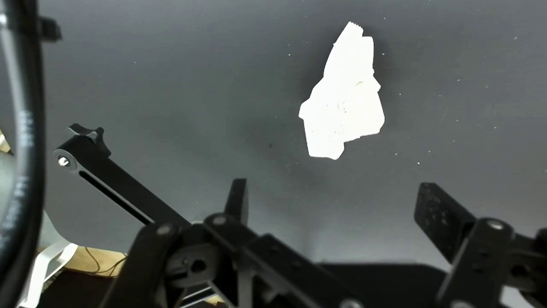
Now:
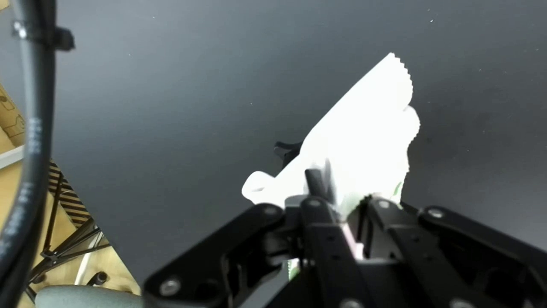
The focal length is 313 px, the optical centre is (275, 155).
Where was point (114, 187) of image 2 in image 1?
[6, 84]
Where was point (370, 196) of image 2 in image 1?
moved
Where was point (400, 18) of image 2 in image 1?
[265, 40]
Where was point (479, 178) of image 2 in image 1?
[300, 185]
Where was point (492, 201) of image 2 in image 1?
[306, 204]
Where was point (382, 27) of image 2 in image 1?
[250, 42]
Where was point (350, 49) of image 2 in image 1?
[221, 49]
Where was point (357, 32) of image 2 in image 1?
[229, 38]
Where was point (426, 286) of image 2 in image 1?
on the gripper
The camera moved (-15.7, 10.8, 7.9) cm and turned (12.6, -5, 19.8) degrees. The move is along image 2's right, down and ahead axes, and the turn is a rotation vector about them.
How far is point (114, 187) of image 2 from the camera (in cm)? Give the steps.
In image 1: (6, 84)
Lens distortion: small
With the camera's turn undone = (6, 84) rotated by (-12.6, 5, -19.8) degrees = (52, 239)
Shift in x = 52 − 114 = -62 px
Pixels from centre = 52 − 275 = -223 px
Depth = (focal length × move right − pixels from centre × move ahead) ÷ shift = (313 × (-15.7) − (-223) × 7.9) ÷ (-62) = (-4914.1 − (-1761.7)) ÷ (-62) = -3152.4 ÷ (-62) = 50.8 cm
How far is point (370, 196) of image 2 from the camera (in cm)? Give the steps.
In image 1: it moved, so can't triangulate
Estimated depth ≈ 14.1 cm
